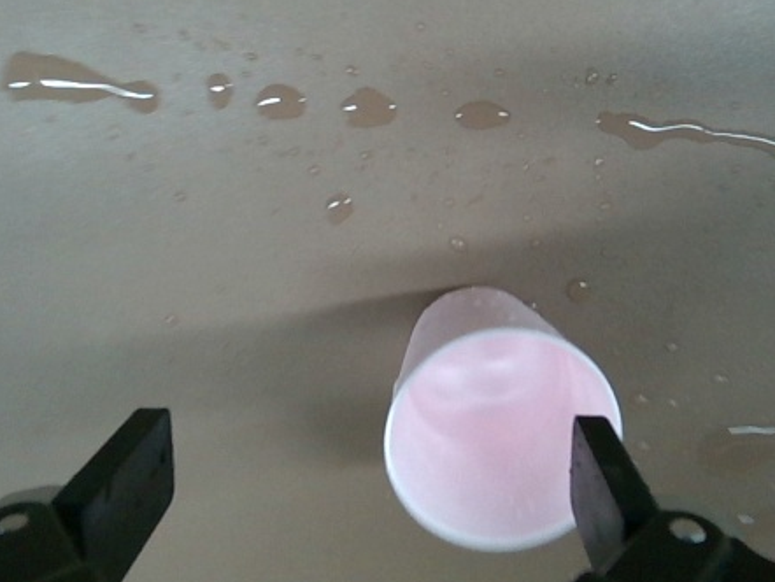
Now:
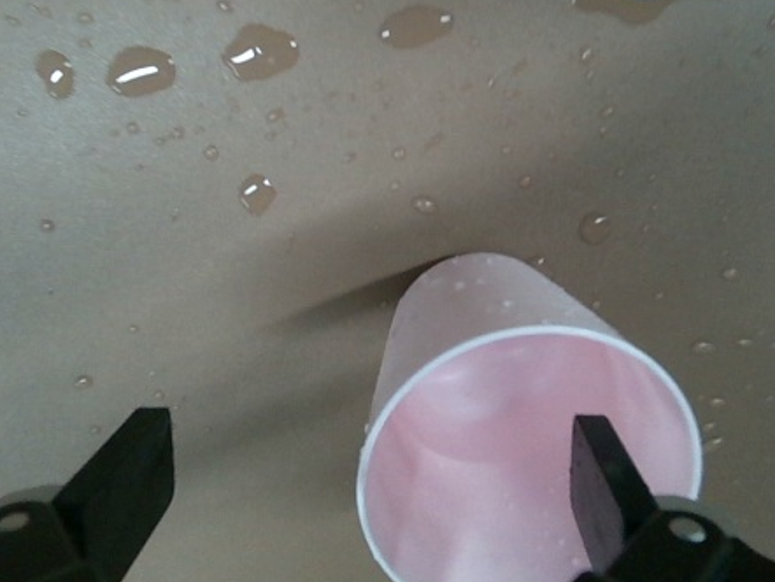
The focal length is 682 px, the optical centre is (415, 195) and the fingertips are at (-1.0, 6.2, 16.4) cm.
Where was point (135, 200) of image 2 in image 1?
[249, 193]
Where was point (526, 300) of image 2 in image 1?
[524, 320]
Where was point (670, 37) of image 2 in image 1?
[660, 163]
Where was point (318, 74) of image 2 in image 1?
[405, 133]
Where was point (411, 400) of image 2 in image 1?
[427, 379]
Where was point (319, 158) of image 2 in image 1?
[390, 193]
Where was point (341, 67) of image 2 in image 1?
[422, 131]
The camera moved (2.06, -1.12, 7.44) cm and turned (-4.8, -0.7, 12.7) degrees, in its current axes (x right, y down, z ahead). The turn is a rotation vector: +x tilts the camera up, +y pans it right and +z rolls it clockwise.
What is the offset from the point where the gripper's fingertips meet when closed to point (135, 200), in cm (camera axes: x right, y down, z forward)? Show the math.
Same point in image 1: (249, 193)
Lens distortion: small
With the camera's turn undone = (249, 193) rotated by (4.8, 0.7, -12.7) degrees = (255, 172)
Disparity in x = 255 - 135 = 120 px
Pixels from centre = 255 - 415 = -160 px
Depth = (focal length · move right - pixels from centre · move ahead) / disparity = (682 · 2.06 - (-160) · 7.44) / 120 = (1404.92 - (-1190.4)) / 120 = 2595.32 / 120 = 21.6 cm
Right of the camera = (x - centre x) · depth / focal length = (135 - 415) · 21.6 / 682 = -8.9 cm
Down from the camera = (y - centre y) · depth / focal length = (200 - 195) · 21.6 / 682 = 0.2 cm
Offset = (right, down, depth) - fingertips = (-8.9, 0.2, 21.6) - (-1.0, 6.2, 16.4) = (-7.9, -6.0, 5.2) cm
Between the fingers? no
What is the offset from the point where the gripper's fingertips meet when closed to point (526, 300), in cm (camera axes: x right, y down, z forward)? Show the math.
Same point in image 1: (524, 320)
Lens distortion: small
With the camera's turn undone = (524, 320) rotated by (4.8, 0.7, -12.7) degrees = (550, 235)
Disparity in y = 235 - 300 = -65 px
Pixels from centre = 235 - 195 = 40 px
Depth = (focal length · move down - pixels from centre · move ahead) / disparity = (682 · (-1.12) - 40 · 7.44) / (-65) = (-763.84 - 297.6) / (-65) = -1061.44 / (-65) = 16.3 cm
Right of the camera = (x - centre x) · depth / focal length = (526 - 415) · 16.3 / 682 = 2.7 cm
Down from the camera = (y - centre y) · depth / focal length = (300 - 195) · 16.3 / 682 = 2.5 cm
Offset = (right, down, depth) - fingertips = (2.7, 2.5, 16.3) - (-1.0, 6.2, 16.4) = (3.7, -3.7, -0.1) cm
Between the fingers? no
